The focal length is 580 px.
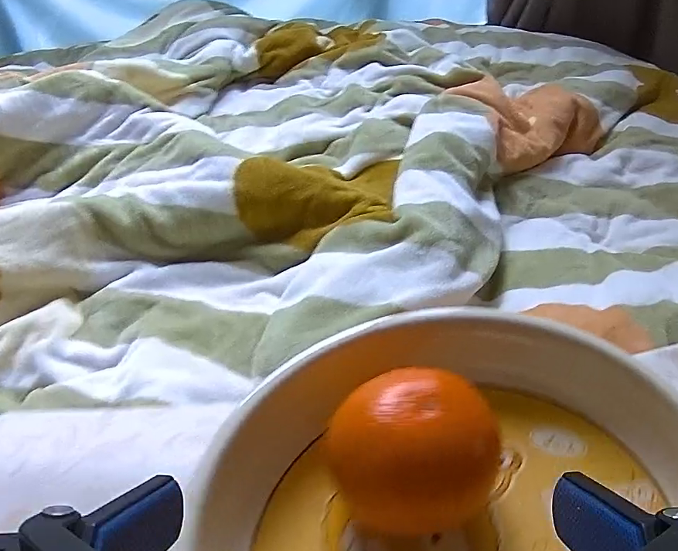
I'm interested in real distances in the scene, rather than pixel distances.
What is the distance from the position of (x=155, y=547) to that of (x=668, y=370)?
246 mm

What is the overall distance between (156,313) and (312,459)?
1.136ft

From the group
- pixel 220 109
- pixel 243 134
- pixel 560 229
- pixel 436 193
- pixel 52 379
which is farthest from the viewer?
pixel 220 109

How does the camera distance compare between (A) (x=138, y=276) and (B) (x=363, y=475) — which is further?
(A) (x=138, y=276)

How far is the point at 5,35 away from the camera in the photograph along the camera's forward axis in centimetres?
114.8

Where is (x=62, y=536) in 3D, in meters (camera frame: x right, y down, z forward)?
(-0.047, 0.042, 0.081)

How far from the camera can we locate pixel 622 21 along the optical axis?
43.18 inches

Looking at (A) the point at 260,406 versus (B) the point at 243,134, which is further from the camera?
(B) the point at 243,134

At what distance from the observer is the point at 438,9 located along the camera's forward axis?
1258 millimetres

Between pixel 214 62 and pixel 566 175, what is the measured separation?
21.65 inches

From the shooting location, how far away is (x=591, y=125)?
0.722 m

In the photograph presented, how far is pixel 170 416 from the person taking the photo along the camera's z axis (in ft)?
0.793

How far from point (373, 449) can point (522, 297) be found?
1.245 feet

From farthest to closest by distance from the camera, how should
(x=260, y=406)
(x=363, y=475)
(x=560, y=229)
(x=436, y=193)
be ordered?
(x=560, y=229), (x=436, y=193), (x=260, y=406), (x=363, y=475)

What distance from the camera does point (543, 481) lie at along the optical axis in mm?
192

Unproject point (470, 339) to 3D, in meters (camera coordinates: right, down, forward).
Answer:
(0.050, 0.024, 0.216)

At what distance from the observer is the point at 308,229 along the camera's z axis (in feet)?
1.841

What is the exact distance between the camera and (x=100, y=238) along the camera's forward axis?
555mm

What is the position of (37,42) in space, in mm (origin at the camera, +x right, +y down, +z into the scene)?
(-724, -581, 1176)

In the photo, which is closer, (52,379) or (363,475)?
(363,475)

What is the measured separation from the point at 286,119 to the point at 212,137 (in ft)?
0.526

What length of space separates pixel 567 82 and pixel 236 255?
56.9cm

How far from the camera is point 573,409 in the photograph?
0.209 meters
